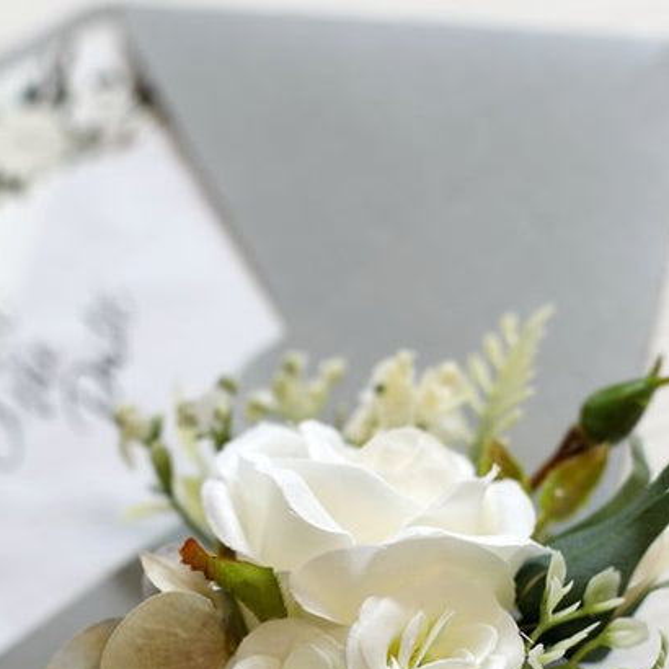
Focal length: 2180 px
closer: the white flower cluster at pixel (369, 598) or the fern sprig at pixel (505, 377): white flower cluster
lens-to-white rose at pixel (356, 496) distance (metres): 0.325
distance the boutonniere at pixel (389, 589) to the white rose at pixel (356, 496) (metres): 0.015
